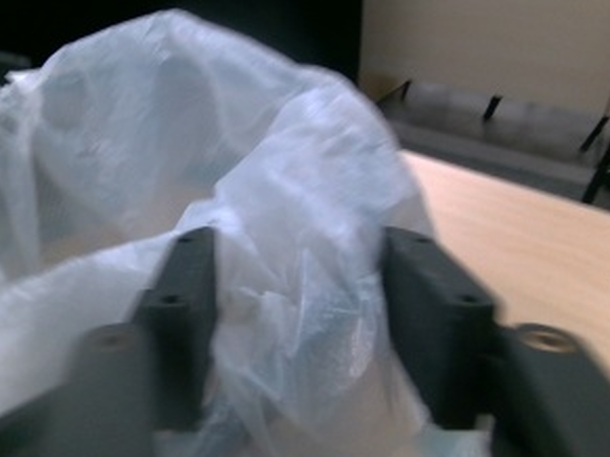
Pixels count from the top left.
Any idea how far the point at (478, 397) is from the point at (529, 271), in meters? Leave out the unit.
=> 0.418
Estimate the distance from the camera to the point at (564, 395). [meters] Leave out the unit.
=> 0.063
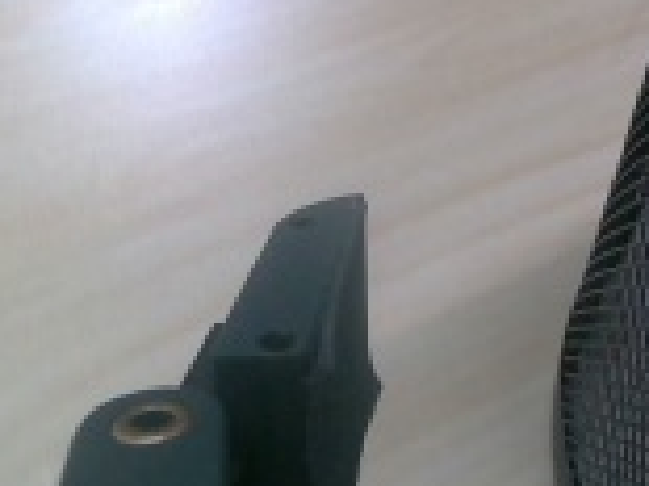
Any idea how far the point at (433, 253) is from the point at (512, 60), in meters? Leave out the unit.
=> 0.086
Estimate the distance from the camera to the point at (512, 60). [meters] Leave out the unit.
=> 0.287
